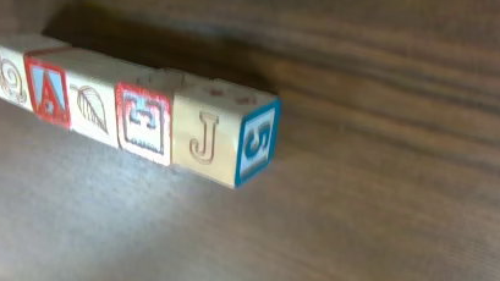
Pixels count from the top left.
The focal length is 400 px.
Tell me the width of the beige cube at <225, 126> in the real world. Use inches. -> 1.6
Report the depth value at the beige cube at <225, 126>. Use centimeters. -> 14.0
